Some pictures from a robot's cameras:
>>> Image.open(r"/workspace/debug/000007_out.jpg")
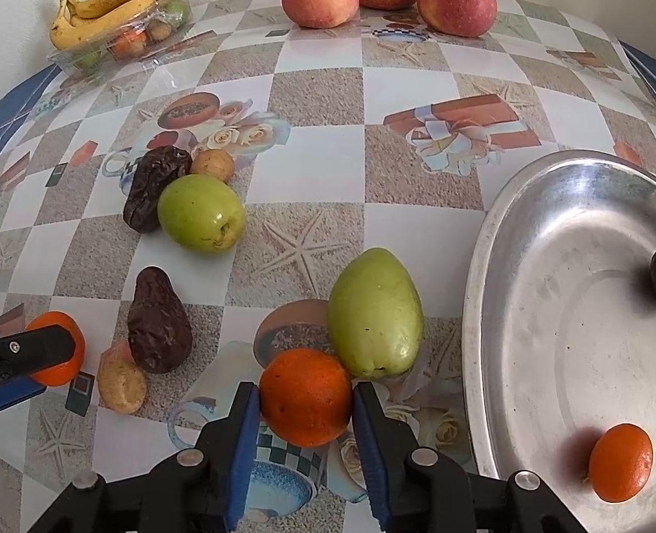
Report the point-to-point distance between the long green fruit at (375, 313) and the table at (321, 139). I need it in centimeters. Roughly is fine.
13 cm
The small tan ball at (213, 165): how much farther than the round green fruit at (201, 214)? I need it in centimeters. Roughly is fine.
3 cm
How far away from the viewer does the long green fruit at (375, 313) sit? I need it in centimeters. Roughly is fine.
12 cm
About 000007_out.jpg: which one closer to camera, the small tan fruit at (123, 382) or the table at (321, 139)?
The small tan fruit
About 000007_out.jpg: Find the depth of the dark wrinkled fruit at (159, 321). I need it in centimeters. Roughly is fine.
13 cm
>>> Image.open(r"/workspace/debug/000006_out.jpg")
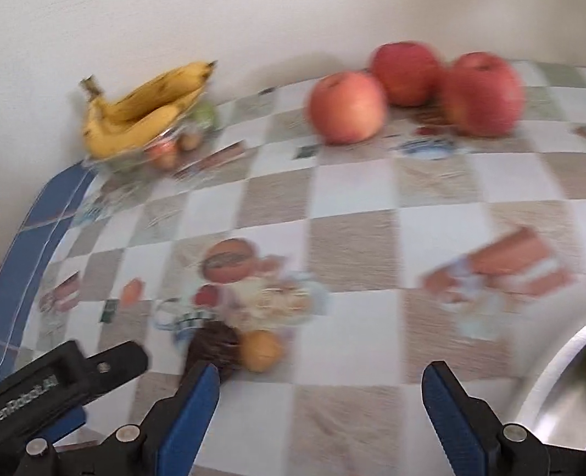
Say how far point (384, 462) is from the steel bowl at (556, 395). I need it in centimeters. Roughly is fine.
10 cm
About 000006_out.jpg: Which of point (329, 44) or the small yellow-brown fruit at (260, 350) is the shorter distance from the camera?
The small yellow-brown fruit at (260, 350)
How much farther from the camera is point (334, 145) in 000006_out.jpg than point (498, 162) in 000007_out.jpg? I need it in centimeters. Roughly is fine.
12 cm
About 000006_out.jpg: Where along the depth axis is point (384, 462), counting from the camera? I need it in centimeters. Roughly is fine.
15 cm
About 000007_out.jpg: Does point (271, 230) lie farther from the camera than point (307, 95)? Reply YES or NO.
NO
